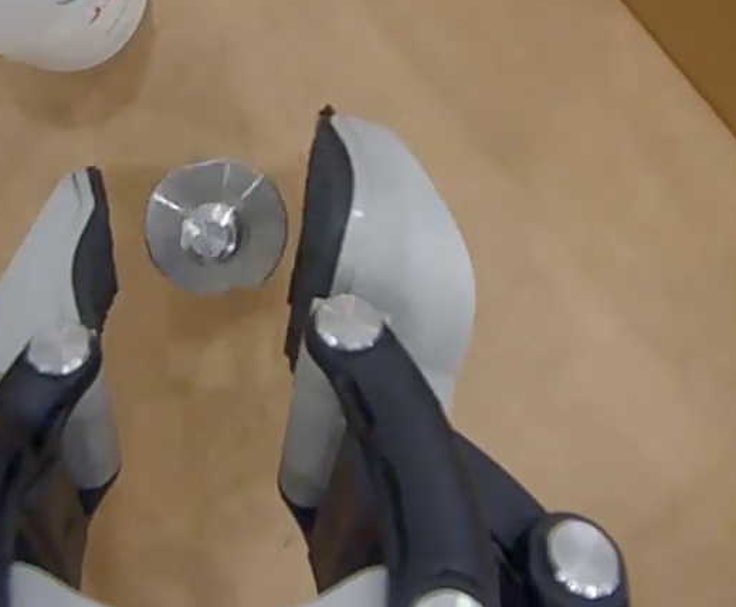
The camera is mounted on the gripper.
Operator: Which is farther away in this picture, the spot at pixel (400, 467) or the spot at pixel (448, 85)?
Robot: The spot at pixel (448, 85).
Operator: does the camera sit more than 20in from the spot at pixel (623, 335)
Robot: No.
Operator: Work out how far the spot at pixel (400, 467) is from the spot at pixel (417, 85).
Robot: Around 4.3in.
Operator: Can you tell how far the spot at pixel (87, 145) is from the camera?
Robot: Around 6.1in.
Operator: How far does the spot at pixel (677, 339) lie from the point of view of this shot?
Robot: Around 7.2in.
Operator: How far does the spot at pixel (417, 85) lie from the point of view of this shot?
Robot: Around 6.4in.
Operator: Work out how far the spot at pixel (339, 319) is from the camera's viewpoint.
Robot: Around 3.6in.
